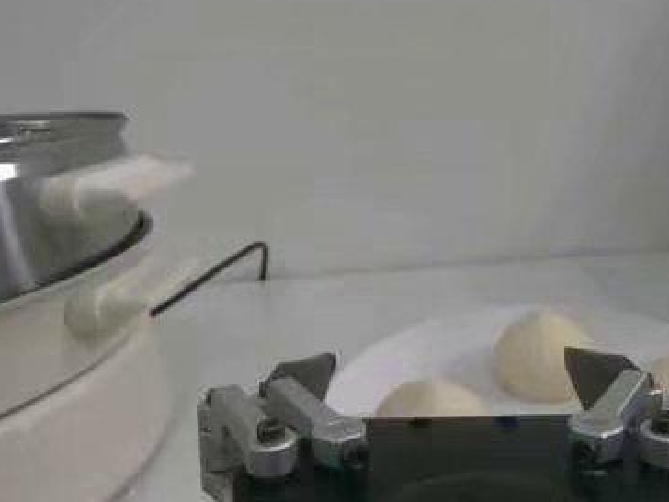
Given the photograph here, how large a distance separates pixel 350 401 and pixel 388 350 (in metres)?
0.068

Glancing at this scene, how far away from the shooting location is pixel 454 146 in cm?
74.4

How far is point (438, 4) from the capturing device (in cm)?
68.6

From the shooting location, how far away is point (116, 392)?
1.216ft

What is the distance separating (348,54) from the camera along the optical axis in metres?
0.702

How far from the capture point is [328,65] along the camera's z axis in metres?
0.707

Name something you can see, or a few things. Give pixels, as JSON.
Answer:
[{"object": "cord", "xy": [212, 274]}]

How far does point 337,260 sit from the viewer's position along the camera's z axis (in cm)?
78.9

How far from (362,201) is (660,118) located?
1.333 ft

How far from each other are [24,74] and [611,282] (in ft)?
2.217

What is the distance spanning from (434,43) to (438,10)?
0.122 feet

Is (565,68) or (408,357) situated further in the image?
(565,68)

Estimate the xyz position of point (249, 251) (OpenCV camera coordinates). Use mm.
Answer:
(-100, -1, 773)

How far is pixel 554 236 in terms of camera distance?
78.6cm

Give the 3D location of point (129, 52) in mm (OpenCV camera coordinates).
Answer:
(-218, -216, 699)

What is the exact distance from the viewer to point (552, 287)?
651mm

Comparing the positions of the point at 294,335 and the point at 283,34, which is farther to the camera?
the point at 283,34
